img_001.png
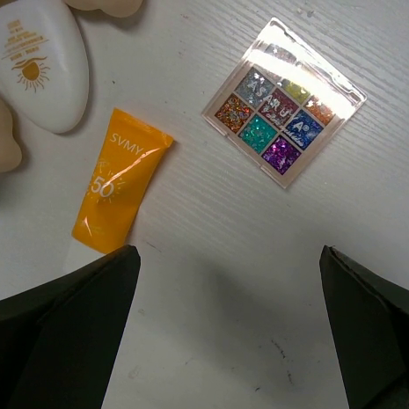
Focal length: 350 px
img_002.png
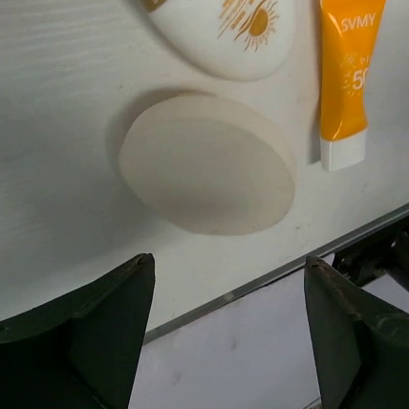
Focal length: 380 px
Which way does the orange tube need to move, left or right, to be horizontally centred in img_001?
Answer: right
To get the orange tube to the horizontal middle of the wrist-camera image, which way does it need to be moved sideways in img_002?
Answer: left
